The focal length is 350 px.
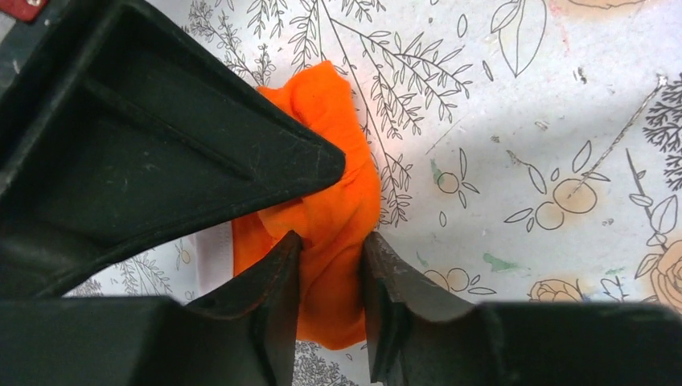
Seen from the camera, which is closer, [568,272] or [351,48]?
[568,272]

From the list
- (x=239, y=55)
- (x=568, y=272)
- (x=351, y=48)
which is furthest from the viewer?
(x=239, y=55)

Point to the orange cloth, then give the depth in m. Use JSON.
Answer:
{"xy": [346, 185], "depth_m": 0.128}

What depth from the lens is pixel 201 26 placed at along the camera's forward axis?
18.2 centimetres

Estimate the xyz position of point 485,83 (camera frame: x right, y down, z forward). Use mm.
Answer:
(51, -41, 123)

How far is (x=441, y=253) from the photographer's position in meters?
0.141

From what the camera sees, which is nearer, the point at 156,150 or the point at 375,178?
the point at 156,150

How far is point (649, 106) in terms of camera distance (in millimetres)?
103

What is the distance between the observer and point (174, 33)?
0.086 m

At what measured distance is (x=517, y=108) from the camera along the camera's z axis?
0.120 meters

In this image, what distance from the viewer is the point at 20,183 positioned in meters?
0.073

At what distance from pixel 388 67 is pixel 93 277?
28.8 centimetres

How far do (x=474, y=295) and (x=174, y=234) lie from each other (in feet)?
0.365

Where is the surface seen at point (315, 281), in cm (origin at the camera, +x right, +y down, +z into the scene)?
(-1.1, 3.4, 13.7)

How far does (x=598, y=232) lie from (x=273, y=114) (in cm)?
11.4

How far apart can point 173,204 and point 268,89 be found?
78mm

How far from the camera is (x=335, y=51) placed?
5.84 inches

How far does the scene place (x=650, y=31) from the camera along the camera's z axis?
0.330 feet
